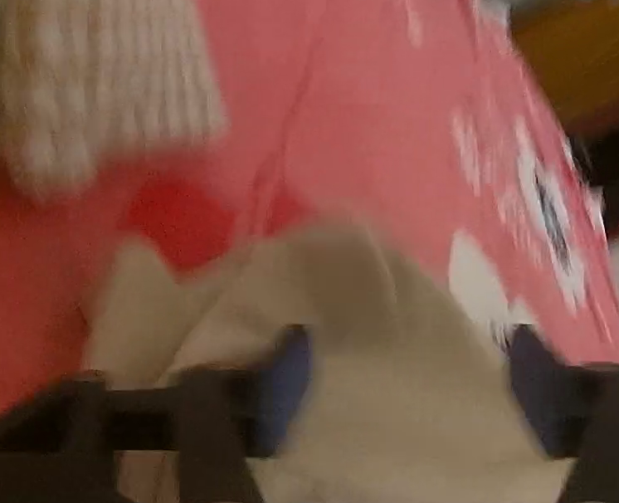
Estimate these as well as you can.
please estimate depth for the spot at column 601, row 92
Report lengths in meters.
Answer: Along the camera's viewing axis, the spot at column 601, row 92 is 2.1 meters out.
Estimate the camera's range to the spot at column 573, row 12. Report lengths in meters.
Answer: The camera's distance to the spot at column 573, row 12 comes out to 1.8 meters.
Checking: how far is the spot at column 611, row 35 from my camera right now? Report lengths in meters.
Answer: Looking through the camera, the spot at column 611, row 35 is about 1.9 meters away.
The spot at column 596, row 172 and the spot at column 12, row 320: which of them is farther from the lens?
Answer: Looking at the spot at column 596, row 172 and the spot at column 12, row 320, the one further back is the spot at column 596, row 172.
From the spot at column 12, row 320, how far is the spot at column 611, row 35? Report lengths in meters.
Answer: Between the spot at column 12, row 320 and the spot at column 611, row 35, the distance is 2.2 meters.
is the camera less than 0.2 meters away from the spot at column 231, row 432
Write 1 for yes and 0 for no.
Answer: 1
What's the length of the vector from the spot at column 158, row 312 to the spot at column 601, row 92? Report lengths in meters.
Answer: The spot at column 158, row 312 and the spot at column 601, row 92 sit about 2.3 meters from each other.
